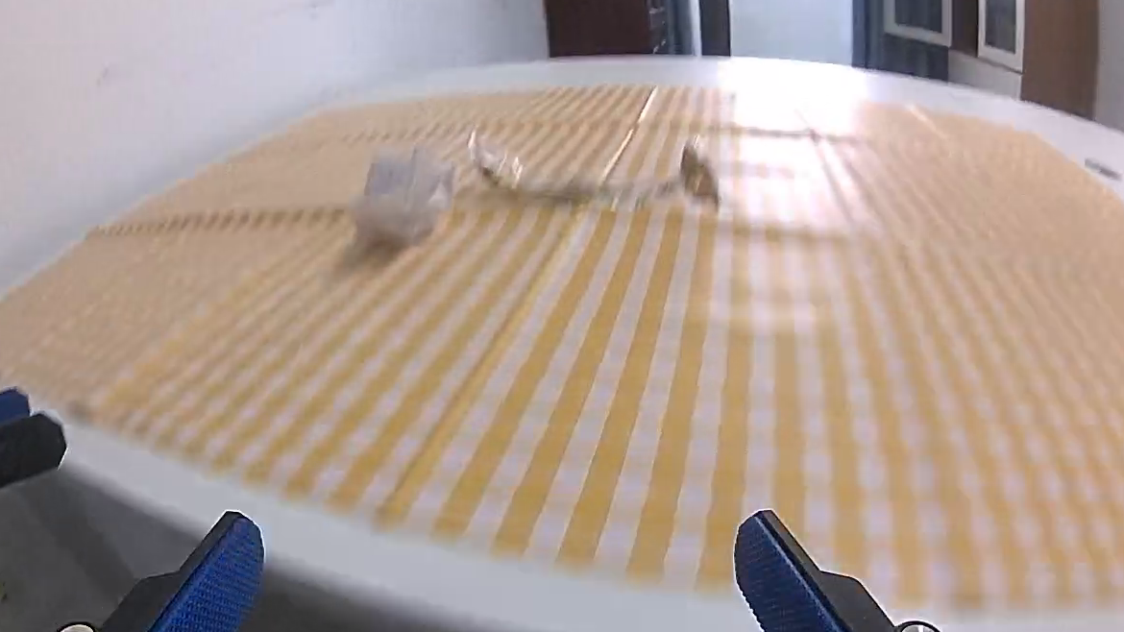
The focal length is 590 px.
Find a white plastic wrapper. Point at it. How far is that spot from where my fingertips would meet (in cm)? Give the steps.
Where the fingertips would meet: at (502, 518), depth ≈ 12.9 cm
White plastic wrapper: at (408, 188), depth ≈ 35.9 cm
Forward = object depth - fingertip depth = 35.9 - 12.9 = 23.0 cm
Right of the fingertips ≈ -5.7 cm
Down from the fingertips ≈ -14.2 cm
Total distance = sqrt(forward^2 + right^2 + down^2) = sqrt(23.0^2 + (-5.7)^2 + (-14.2)^2) = 27.6 cm
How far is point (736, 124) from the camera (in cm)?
57.0
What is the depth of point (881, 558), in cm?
14.5
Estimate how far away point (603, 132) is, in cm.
57.8
